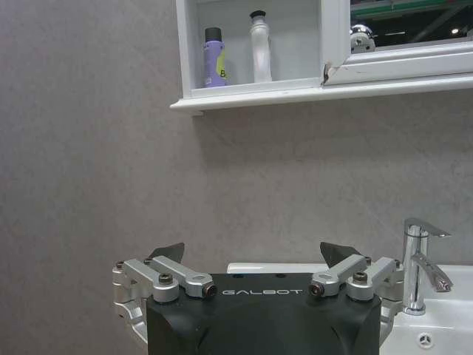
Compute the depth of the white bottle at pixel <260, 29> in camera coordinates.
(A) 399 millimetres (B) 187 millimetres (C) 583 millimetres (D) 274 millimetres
(C)

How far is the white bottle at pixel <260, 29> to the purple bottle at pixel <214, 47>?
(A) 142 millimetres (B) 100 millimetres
(B)

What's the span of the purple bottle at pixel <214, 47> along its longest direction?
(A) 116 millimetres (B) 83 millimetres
(A)

